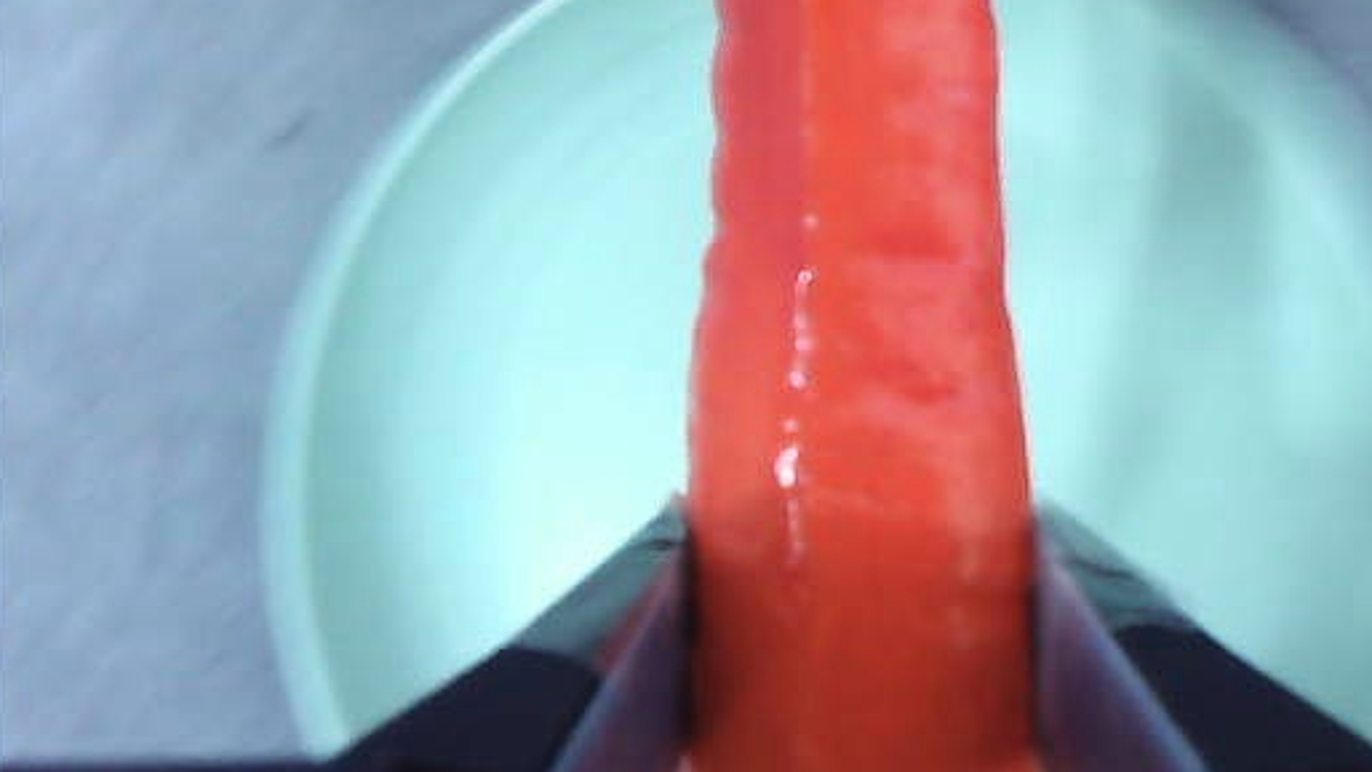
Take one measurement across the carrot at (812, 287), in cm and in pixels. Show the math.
Physical size ≈ 3.0 cm
Edge pixels: (706, 287), (1002, 287)
Apparent size = 1002 − 706 = 296 px
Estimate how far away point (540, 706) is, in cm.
7.9
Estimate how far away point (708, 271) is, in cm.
12.3
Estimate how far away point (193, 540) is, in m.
0.253
